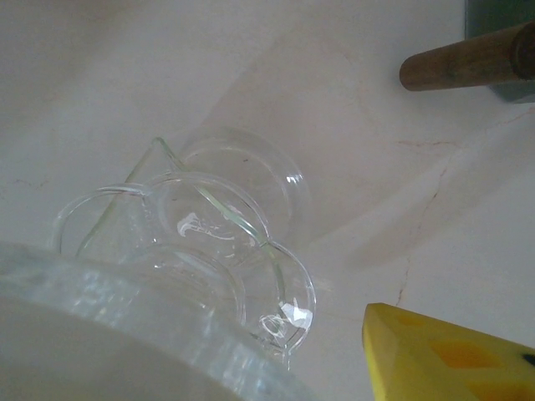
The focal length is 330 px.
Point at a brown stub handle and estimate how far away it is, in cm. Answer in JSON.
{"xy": [496, 58], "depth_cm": 11.6}
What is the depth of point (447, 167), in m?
0.212
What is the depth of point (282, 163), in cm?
21.4
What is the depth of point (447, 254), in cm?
22.6
